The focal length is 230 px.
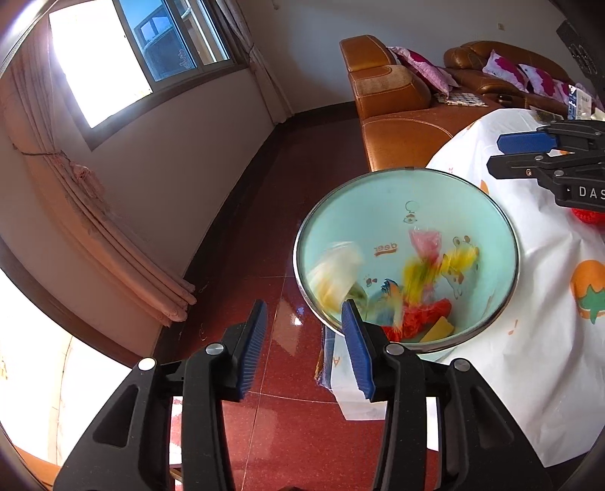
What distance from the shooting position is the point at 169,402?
5.9 cm

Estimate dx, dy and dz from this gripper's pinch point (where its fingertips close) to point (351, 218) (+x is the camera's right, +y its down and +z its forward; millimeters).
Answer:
(61, -72, 159)

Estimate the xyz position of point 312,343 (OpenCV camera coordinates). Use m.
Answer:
(0.031, 0.333, 0.768)

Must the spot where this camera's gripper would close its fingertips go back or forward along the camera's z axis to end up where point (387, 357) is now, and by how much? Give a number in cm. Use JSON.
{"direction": "back", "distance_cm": 5.8}

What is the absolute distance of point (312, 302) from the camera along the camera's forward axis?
0.179 metres

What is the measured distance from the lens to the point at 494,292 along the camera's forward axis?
0.543ft

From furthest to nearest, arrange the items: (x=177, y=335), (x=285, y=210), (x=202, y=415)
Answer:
(x=285, y=210) > (x=177, y=335) > (x=202, y=415)

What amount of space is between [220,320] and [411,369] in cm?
100.3

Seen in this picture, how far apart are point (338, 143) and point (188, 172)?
1.239 meters

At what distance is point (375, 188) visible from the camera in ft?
0.916

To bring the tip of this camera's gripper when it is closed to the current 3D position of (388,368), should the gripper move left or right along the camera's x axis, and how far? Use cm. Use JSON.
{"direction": "right", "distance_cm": 3.1}

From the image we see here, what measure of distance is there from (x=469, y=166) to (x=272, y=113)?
2.365 metres

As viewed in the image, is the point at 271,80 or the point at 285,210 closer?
the point at 285,210

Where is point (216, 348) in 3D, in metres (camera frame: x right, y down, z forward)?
(-0.032, 0.037, 0.076)

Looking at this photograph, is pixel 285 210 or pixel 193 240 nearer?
pixel 193 240

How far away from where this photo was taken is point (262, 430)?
0.581m

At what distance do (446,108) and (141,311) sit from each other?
1717 millimetres

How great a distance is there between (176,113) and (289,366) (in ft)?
4.516

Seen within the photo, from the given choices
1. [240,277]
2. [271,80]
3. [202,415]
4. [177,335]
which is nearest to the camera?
[202,415]

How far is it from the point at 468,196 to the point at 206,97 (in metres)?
1.651

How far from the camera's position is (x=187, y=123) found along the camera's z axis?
110.8 centimetres

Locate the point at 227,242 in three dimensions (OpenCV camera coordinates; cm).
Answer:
(-44.9, -3.5, 133.1)

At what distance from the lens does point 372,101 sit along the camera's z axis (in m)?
0.957

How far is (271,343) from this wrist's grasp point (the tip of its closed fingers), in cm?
75.9

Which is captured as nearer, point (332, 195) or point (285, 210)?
point (332, 195)

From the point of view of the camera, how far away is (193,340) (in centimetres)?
89.5

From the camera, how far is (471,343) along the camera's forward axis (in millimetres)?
176
